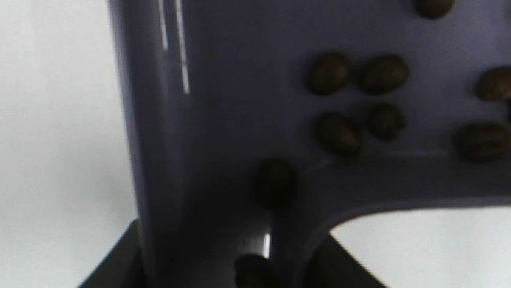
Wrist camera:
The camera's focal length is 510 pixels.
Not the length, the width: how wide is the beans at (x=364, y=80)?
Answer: Looks like 1.1 centimetres.
